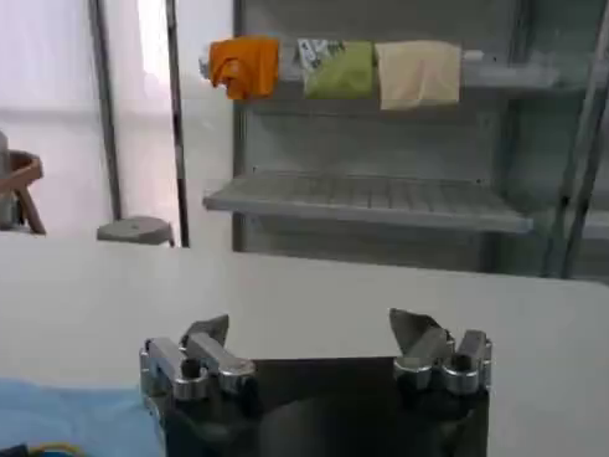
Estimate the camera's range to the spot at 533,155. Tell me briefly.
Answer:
The distance from the camera to the spot at 533,155 is 1148 mm.
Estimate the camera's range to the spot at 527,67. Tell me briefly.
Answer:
The distance from the camera to the spot at 527,67 is 999 mm.
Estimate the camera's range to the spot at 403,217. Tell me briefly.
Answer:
The distance from the camera to the spot at 403,217 is 1121 mm.
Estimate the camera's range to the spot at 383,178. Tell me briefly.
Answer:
The distance from the camera to the spot at 383,178 is 1472 mm.
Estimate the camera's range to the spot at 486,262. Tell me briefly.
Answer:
The distance from the camera to the spot at 486,262 is 1454 mm.
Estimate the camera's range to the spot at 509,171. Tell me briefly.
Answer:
The distance from the camera to the spot at 509,171 is 1356 mm.
